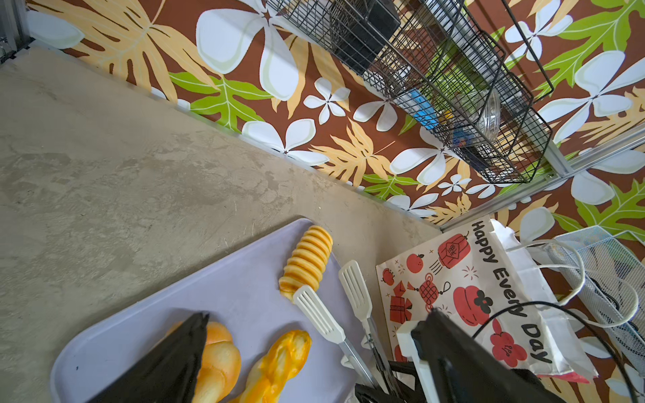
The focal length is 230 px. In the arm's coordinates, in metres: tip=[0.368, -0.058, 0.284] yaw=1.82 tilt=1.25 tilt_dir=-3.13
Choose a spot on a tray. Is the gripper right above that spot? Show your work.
Tray: at (231, 288)
Where the gripper would land: (188, 375)
Offset right in the picture ≈ 0.025 m
Offset up in the picture ≈ 0.097 m
Picture right, in the arm's axes = (cos(yaw), sin(yaw)) = (cos(1.82), sin(1.82)) = (-0.247, 0.969)
Picture up, in the arm's axes = (-sin(yaw), cos(yaw)) = (-0.969, -0.247)
Move = offset right · picture right + offset up · picture up = 0.025 · (-0.247, 0.969) + 0.097 · (-0.969, -0.247) = (-0.100, 0.000) m
Goal = tip + move = (0.368, -0.058) + (-0.100, 0.000) = (0.268, -0.058) m
Distance to move = √((-0.100)² + 0.000²) = 0.100 m
Lined up (within 0.02 m)? 0.100 ≥ 0.02, so no
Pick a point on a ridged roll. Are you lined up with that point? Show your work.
Ridged roll: at (305, 266)
Where the gripper would land: (188, 375)
Offset right in the picture ≈ 0.127 m
Offset up in the picture ≈ 0.142 m
Picture right, in the arm's axes = (cos(yaw), sin(yaw)) = (cos(1.82), sin(1.82)) = (-0.247, 0.969)
Picture up, in the arm's axes = (-sin(yaw), cos(yaw)) = (-0.969, -0.247)
Move = offset right · picture right + offset up · picture up = 0.127 · (-0.247, 0.969) + 0.142 · (-0.969, -0.247) = (-0.169, 0.088) m
Goal = tip + move = (0.368, -0.058) + (-0.169, 0.088) = (0.199, 0.030) m
Distance to move = √((-0.169)² + 0.088²) = 0.191 m
Lined up (within 0.02 m)? 0.191 ≥ 0.02, so no
